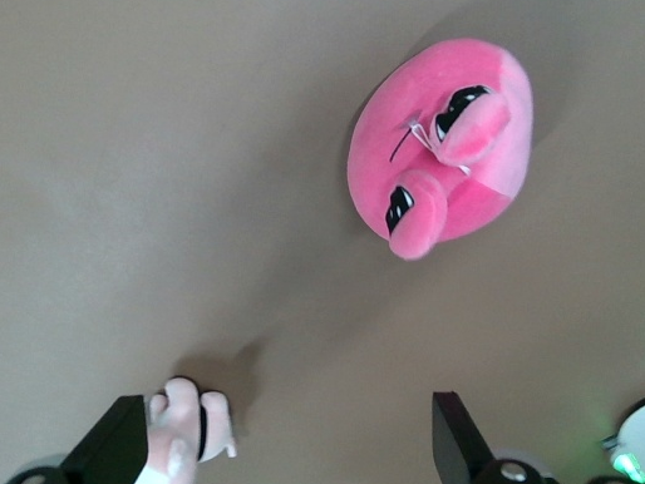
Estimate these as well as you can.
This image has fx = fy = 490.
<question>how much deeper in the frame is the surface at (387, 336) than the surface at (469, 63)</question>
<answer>~0.259 m</answer>
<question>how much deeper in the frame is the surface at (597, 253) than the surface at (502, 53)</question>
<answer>~0.161 m</answer>
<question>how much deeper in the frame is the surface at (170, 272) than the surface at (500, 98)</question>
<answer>~0.301 m</answer>
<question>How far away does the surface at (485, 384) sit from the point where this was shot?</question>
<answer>~0.658 m</answer>
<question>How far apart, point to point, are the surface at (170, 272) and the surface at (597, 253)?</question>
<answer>~0.505 m</answer>
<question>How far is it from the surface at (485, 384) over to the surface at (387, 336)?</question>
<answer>~0.155 m</answer>
